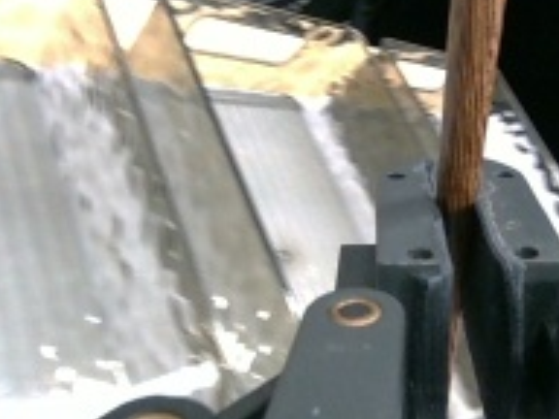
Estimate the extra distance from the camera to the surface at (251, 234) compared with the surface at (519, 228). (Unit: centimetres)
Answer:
19.8 cm
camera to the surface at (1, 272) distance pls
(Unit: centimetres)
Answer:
28.8 cm
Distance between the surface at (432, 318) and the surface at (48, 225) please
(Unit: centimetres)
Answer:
26.4 cm
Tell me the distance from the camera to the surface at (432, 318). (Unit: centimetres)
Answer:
7.6 cm
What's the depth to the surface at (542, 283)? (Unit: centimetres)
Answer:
7.3 cm
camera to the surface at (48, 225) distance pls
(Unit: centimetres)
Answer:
31.1 cm
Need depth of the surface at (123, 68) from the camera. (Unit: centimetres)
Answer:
28.4 cm
